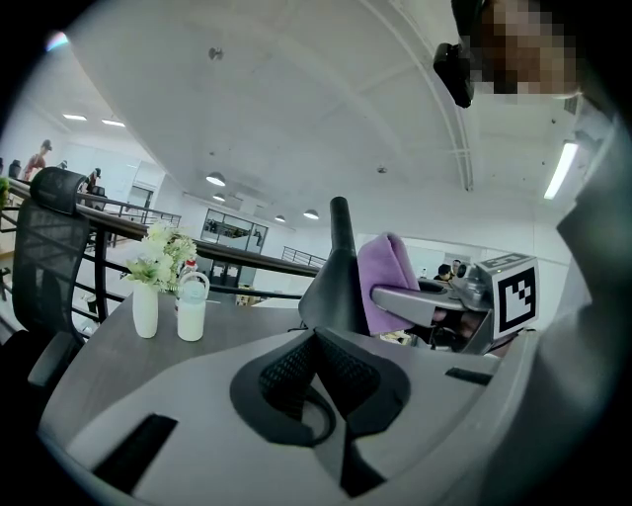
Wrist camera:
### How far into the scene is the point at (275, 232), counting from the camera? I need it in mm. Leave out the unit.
6774

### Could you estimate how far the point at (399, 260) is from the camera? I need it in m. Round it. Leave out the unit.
0.16

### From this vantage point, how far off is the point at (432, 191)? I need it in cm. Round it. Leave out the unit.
293

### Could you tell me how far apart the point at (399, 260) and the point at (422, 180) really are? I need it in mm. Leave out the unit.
4173

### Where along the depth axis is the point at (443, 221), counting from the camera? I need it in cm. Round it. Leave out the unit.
262

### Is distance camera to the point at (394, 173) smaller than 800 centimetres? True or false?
true

